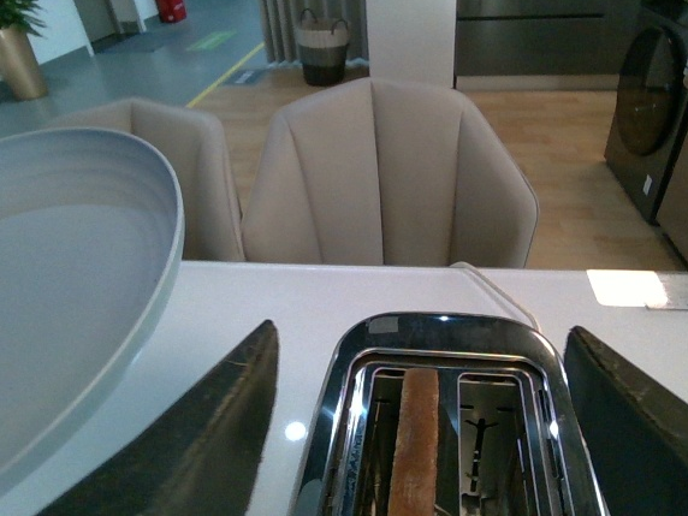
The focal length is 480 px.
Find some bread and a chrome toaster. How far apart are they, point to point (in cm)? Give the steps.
Bread: at (419, 443), depth ≈ 20.6 cm
Chrome toaster: at (446, 340), depth ≈ 30.9 cm
Difference in the image plane ≈ 3.3 cm
Depth difference = 30.9 - 20.6 = 10.3 cm
Total distance = √(difference in the image plane² + depth difference²) = √(3.3² + 10.3²) = 10.8 cm
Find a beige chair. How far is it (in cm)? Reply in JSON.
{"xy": [385, 167], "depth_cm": 85.7}
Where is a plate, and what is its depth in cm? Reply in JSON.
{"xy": [72, 286], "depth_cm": 20.9}
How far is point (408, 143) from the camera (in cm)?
83.9
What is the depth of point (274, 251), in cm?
78.0
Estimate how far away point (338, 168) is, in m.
0.833
